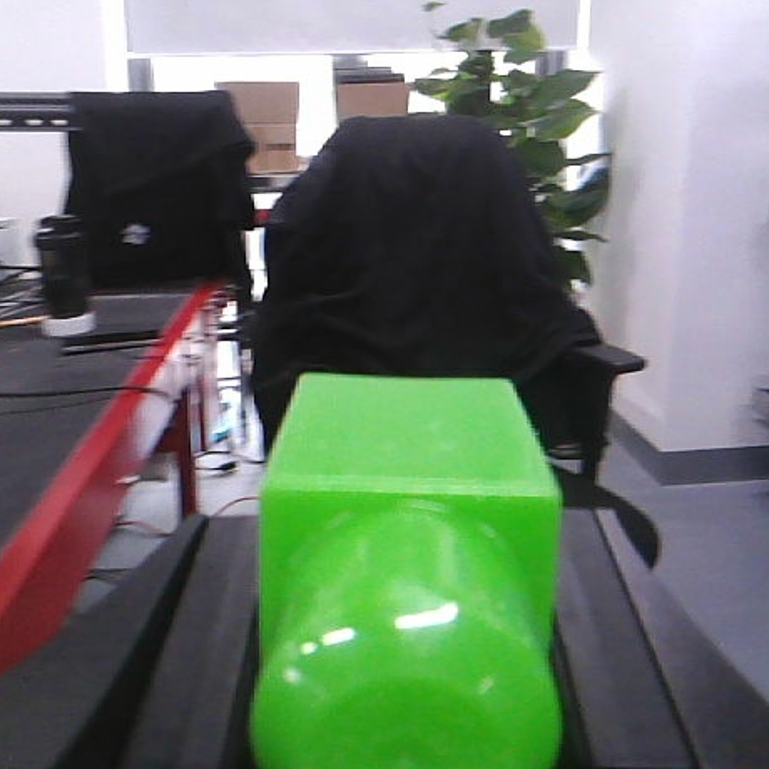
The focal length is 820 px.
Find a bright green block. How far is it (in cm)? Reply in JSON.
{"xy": [408, 450], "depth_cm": 9.5}
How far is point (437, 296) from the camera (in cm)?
156.2
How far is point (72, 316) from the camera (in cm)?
141.6
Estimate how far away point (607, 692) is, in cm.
7.9
